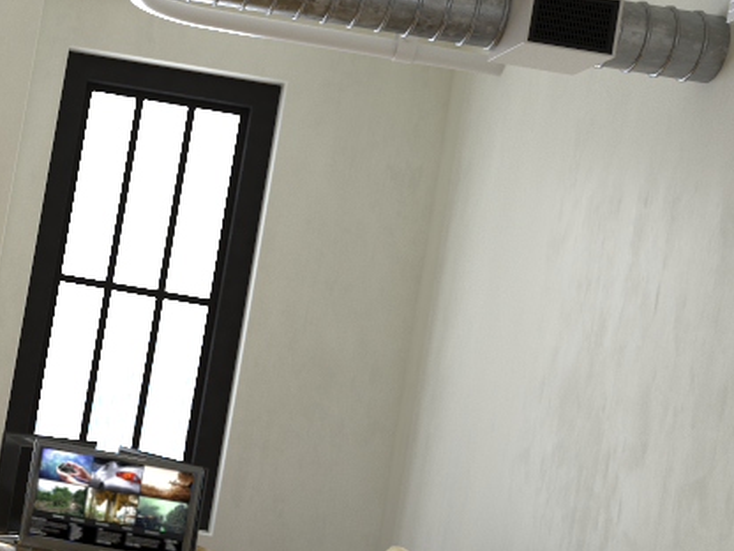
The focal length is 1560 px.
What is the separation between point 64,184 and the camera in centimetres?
1143

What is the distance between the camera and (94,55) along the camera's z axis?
11.5 m

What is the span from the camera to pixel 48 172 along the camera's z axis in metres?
11.4

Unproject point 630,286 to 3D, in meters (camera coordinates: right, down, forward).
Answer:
(1.23, 0.06, 8.50)

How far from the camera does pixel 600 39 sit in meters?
7.64

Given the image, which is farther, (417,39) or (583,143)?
(417,39)

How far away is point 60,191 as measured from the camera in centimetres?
1142

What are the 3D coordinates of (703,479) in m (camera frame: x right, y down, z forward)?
(1.36, 0.87, 7.45)

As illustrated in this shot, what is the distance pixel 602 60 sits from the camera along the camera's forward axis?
7.66 m

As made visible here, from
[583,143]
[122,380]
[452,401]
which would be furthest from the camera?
[122,380]

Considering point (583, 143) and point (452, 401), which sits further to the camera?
point (452, 401)

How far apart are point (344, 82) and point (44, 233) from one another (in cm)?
241

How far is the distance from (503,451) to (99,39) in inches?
162

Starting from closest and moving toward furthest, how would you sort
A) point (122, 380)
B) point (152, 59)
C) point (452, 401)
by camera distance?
point (452, 401) → point (152, 59) → point (122, 380)

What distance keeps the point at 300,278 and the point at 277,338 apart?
0.46 metres

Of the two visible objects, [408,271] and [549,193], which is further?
[408,271]

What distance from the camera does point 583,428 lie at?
8723mm

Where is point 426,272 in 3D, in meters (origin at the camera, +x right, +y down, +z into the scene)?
(0.39, -0.02, 11.77)

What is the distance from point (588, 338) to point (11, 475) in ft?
10.4

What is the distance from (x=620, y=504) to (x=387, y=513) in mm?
3668

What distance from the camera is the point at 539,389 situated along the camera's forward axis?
369 inches

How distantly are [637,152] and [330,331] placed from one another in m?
3.51

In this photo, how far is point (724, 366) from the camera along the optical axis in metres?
7.46
